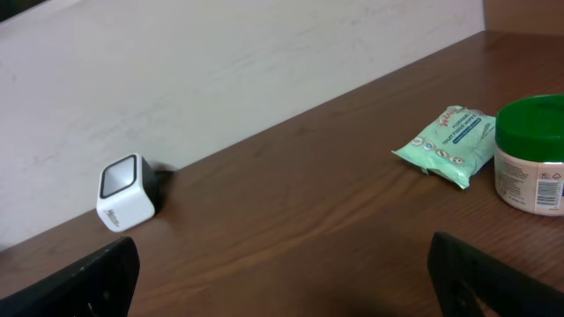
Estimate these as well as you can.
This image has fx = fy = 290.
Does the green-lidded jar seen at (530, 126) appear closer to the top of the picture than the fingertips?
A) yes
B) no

A

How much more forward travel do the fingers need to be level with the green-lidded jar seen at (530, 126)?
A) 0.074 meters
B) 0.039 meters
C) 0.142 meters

C

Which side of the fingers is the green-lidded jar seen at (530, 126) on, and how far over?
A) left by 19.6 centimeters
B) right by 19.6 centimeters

B

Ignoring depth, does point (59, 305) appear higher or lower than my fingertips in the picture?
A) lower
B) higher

A

